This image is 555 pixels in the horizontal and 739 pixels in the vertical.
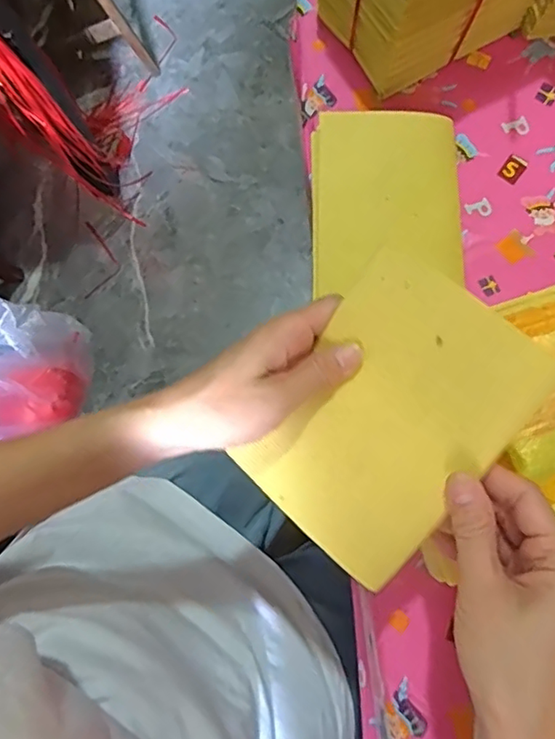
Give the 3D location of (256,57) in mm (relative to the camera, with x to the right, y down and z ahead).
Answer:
(-54, -808, 1372)

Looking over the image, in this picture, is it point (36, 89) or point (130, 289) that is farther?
point (130, 289)

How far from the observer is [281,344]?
1.013ft

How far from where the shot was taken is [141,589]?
0.54 m

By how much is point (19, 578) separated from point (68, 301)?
88.1cm

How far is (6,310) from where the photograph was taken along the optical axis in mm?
663

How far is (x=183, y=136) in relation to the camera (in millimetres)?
1342

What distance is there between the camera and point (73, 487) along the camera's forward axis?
1.107ft

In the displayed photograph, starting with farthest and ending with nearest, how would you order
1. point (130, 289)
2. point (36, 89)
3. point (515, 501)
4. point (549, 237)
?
point (130, 289), point (36, 89), point (549, 237), point (515, 501)

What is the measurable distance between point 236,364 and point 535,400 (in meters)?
0.16

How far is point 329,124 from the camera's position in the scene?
0.45 meters

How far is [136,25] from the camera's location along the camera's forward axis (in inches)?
55.70

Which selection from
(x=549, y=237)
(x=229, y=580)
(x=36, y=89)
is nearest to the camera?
(x=549, y=237)

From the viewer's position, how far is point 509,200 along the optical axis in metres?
0.47

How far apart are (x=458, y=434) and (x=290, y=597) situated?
32.2 centimetres

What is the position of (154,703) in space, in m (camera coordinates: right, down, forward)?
(-0.086, 0.237, 0.432)

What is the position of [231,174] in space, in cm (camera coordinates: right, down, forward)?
(-11.0, -47.7, 132.3)

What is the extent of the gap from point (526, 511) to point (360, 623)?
0.680 feet

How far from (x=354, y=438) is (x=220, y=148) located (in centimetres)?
118.3

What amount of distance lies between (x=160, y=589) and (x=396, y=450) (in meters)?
0.32

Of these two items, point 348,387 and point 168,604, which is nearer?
point 348,387

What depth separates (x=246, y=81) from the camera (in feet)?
4.44

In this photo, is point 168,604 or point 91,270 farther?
point 91,270
